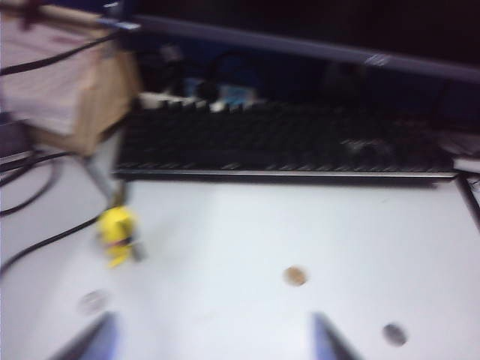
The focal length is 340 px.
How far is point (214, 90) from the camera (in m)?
0.510
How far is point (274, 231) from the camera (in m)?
0.360
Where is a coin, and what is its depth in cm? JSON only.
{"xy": [295, 276], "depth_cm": 31.6}
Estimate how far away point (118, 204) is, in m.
0.292
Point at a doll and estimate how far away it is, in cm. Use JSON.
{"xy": [118, 233], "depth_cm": 27.5}
